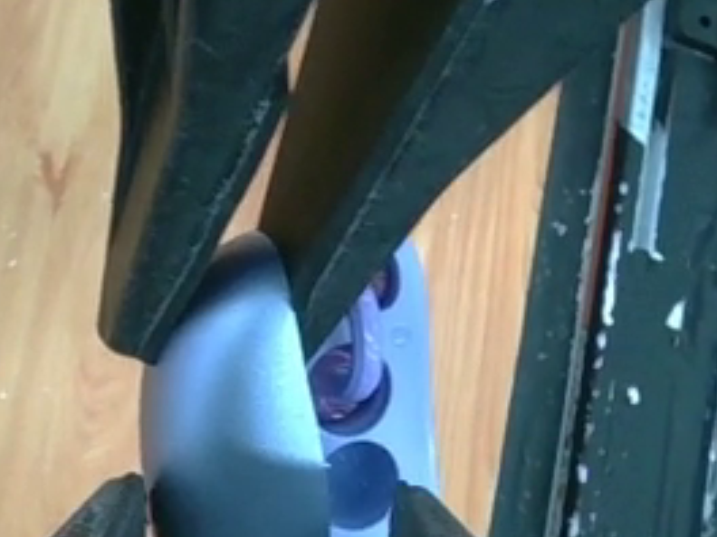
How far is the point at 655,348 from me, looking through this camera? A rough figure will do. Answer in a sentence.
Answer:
I'd say 53 centimetres.
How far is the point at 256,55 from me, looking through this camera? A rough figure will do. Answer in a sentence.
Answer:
I'd say 11 centimetres.
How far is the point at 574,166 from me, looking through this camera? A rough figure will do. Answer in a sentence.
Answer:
I'd say 54 centimetres.
